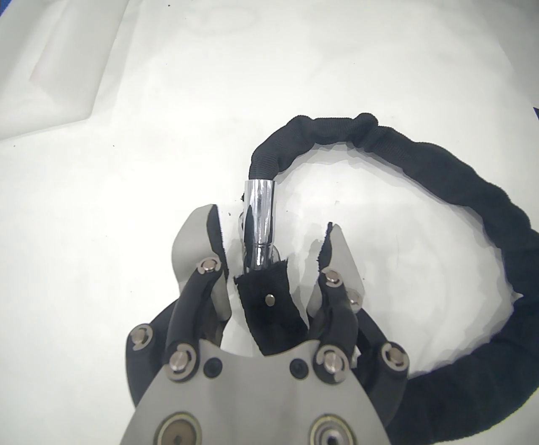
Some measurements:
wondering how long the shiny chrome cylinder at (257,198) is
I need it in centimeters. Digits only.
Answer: 5.0
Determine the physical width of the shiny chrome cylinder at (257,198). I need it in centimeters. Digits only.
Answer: 1.7
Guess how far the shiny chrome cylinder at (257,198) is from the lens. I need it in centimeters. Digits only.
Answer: 11.3
